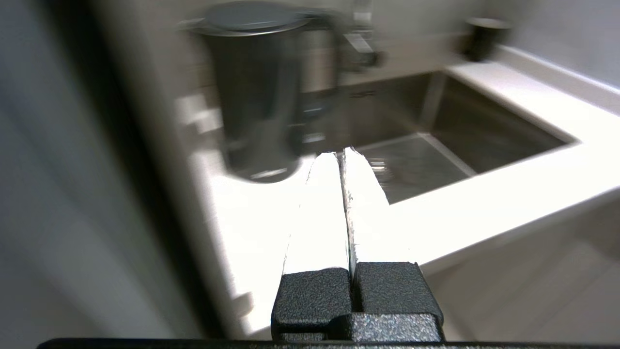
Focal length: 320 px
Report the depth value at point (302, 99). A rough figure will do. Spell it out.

forty-five centimetres

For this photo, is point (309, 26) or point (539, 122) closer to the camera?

point (309, 26)

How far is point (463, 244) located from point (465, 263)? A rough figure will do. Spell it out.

eleven centimetres

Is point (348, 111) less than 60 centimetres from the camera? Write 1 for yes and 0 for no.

0

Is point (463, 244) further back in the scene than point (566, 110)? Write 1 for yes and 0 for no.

0

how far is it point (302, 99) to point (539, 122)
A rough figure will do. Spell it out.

fifty-five centimetres

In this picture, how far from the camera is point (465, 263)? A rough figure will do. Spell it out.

fifty-one centimetres

